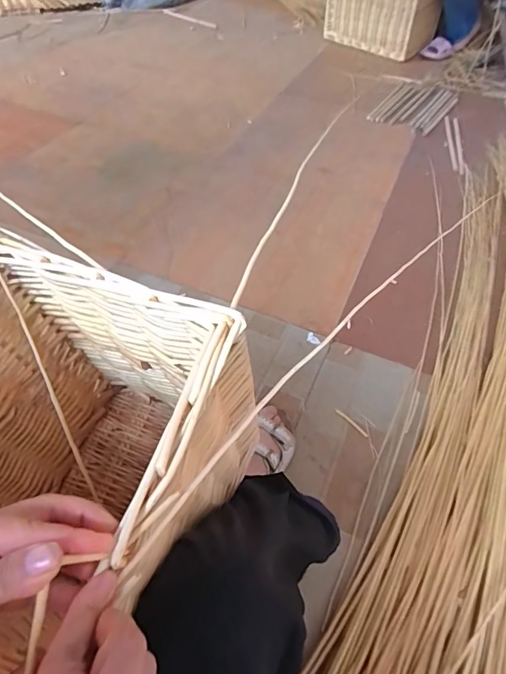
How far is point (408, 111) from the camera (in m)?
1.63
